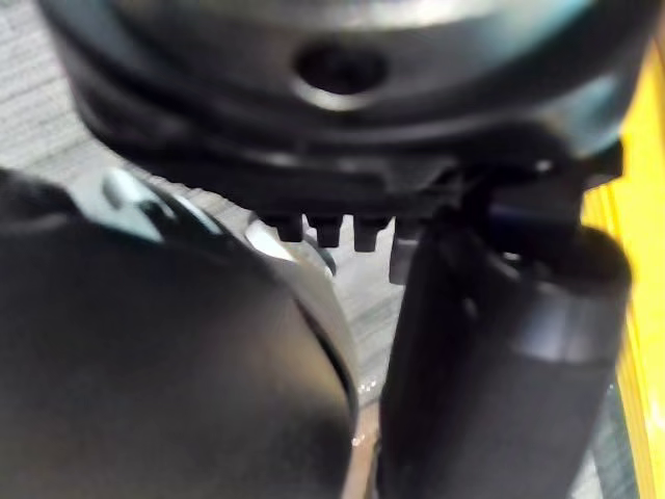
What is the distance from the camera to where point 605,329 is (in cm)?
4.2

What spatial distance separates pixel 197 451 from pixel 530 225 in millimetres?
88

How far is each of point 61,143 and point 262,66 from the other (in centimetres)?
65.9

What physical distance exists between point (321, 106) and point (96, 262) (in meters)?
0.075

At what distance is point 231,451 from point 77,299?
5.4 cm

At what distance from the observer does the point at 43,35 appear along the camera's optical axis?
0.450 meters

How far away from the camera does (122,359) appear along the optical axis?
0.239 feet

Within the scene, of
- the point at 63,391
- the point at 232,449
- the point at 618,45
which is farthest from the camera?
the point at 232,449

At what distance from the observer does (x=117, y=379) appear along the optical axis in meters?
0.070

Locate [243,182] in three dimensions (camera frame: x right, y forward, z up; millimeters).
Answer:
(-20, 59, 16)

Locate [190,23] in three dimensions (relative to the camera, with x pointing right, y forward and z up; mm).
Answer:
(-19, 37, 29)

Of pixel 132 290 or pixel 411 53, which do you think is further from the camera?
pixel 132 290

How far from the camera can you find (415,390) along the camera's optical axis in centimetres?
6.1

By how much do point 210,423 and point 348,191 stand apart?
70mm

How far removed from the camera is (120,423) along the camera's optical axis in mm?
67

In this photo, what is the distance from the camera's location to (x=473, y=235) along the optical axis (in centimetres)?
4.9

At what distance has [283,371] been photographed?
0.356 ft

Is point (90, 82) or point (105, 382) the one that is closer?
point (90, 82)

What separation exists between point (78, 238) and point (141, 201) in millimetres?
35

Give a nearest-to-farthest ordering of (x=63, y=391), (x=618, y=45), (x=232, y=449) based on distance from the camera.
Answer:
(x=618, y=45)
(x=63, y=391)
(x=232, y=449)

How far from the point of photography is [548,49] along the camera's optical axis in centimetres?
3.8

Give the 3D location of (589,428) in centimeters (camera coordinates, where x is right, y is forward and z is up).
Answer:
(3.7, 4.7, -2.5)

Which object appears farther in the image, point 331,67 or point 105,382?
point 105,382
